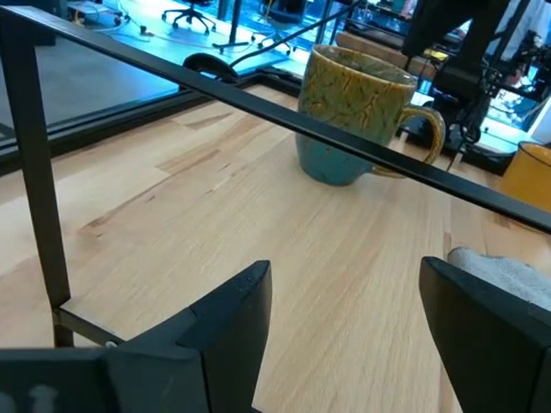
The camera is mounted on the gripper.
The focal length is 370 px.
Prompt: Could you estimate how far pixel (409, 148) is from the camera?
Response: Estimated at 65.6 centimeters.

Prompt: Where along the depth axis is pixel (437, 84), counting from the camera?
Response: Depth: 61.6 centimeters.

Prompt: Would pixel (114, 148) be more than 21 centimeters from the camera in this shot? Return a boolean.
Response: true

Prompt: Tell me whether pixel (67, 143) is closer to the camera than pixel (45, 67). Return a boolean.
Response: true

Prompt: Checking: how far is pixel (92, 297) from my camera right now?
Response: Looks like 25.3 centimeters.

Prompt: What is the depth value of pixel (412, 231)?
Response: It's 41.2 centimeters away.

